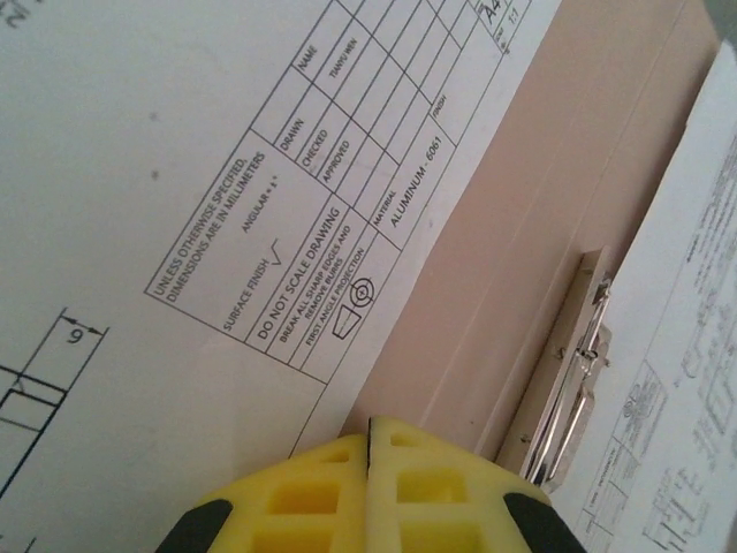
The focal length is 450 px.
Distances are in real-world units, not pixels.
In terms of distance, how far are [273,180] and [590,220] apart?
9.8 centimetres

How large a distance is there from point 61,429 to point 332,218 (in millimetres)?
51

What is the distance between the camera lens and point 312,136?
0.08 meters

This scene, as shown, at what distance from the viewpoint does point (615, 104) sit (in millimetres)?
131

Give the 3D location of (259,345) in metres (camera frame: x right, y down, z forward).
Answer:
(-0.017, 0.011, 0.075)

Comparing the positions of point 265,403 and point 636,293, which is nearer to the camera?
point 265,403

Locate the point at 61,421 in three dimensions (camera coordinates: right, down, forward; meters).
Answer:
(-0.040, 0.019, 0.060)

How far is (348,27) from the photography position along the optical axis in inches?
3.07

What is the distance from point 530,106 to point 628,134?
4.9 cm

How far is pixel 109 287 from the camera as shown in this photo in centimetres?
6.1

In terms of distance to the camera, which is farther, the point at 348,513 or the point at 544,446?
the point at 544,446

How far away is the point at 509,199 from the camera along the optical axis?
0.11m

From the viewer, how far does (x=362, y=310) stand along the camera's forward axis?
0.284 feet

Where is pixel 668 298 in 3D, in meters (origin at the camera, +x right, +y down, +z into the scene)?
(0.109, 0.008, 0.160)

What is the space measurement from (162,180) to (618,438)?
0.510ft

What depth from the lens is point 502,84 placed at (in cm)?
10.2

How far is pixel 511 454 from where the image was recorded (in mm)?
116

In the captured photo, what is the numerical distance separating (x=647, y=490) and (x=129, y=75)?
202 mm

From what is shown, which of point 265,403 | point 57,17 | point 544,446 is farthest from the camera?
point 544,446

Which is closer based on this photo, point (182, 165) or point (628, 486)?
point (182, 165)

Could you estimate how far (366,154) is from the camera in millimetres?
83

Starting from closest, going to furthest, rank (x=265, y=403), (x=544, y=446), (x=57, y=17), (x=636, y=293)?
(x=57, y=17) → (x=265, y=403) → (x=544, y=446) → (x=636, y=293)

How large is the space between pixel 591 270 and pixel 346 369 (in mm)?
80
